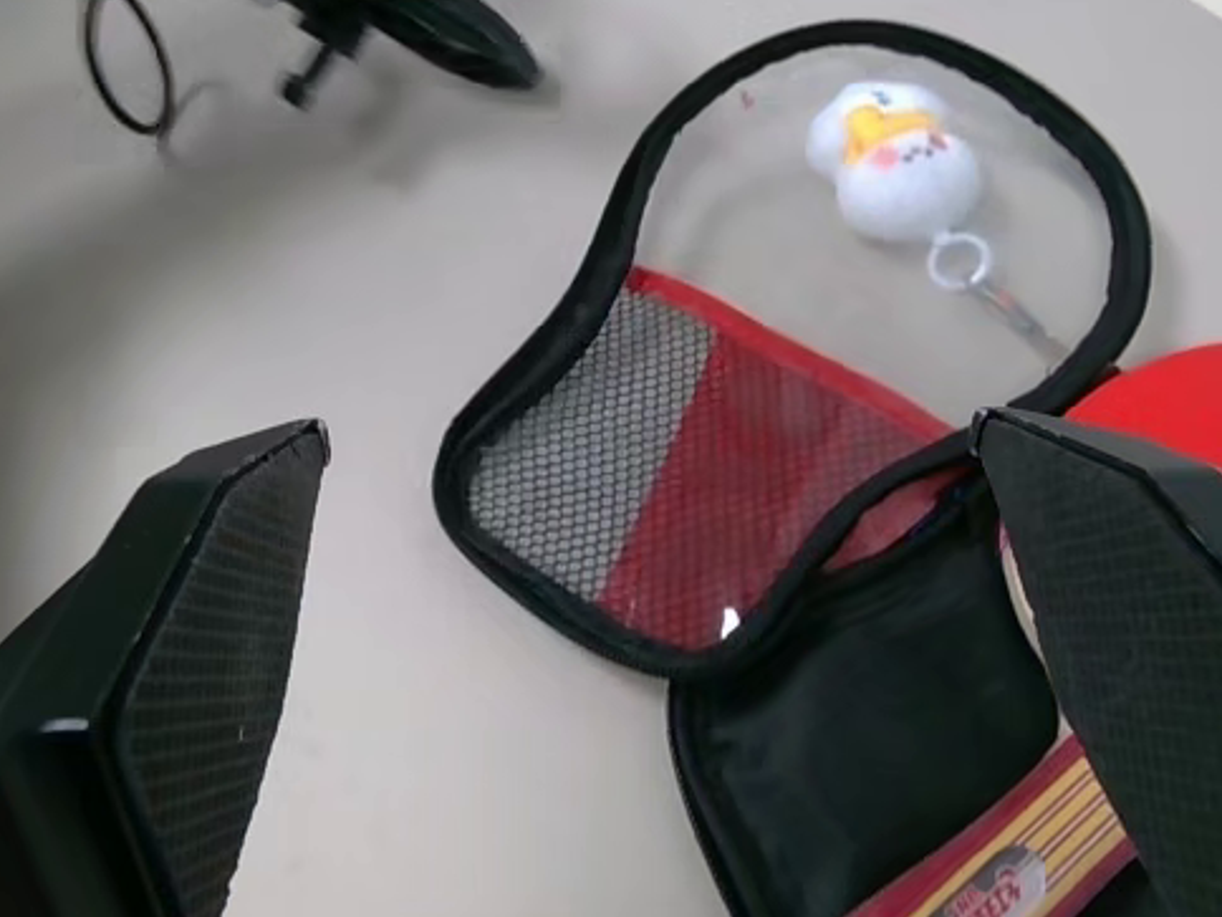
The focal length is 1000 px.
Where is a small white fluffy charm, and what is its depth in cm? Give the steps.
Pixel: (905, 175)
Edge pixels: (847, 87), (941, 236)
Size in pixels = sqrt((941 - 847)**2 + (236 - 87)**2) = 176 px
True size ~ 6.9 cm
Depth = focal length * true size / size in pixels = 1000 * 6.9 / 176 = 39.2 cm
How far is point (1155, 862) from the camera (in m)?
0.074
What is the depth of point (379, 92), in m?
0.448
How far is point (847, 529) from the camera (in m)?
0.278
